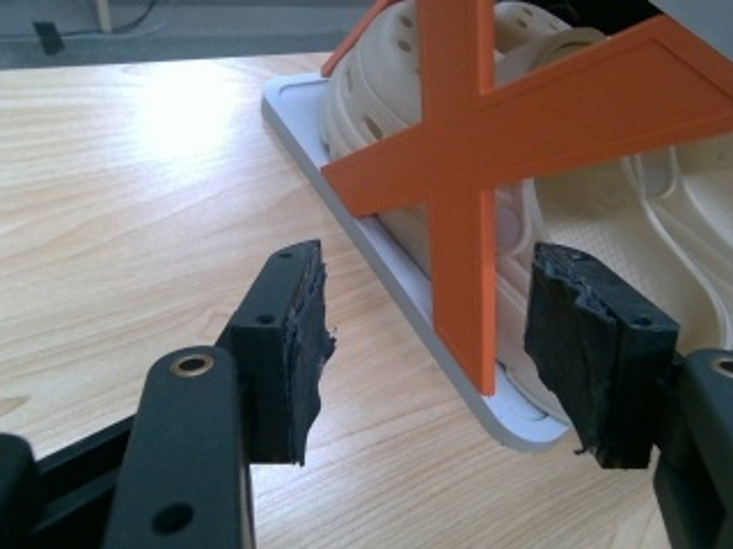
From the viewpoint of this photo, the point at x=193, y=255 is 9.2 in away.
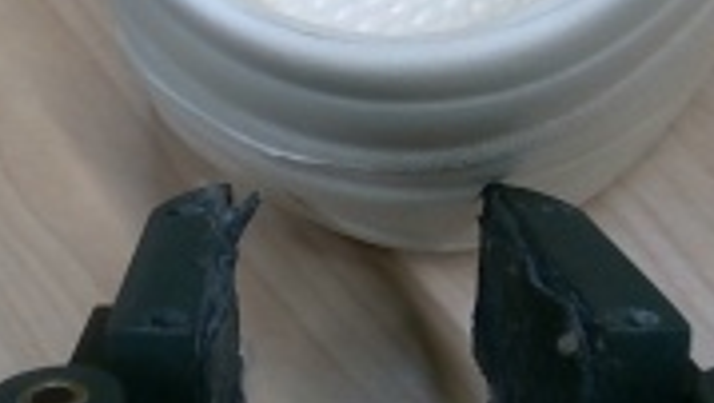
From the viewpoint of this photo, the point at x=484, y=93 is 3.5 in away.
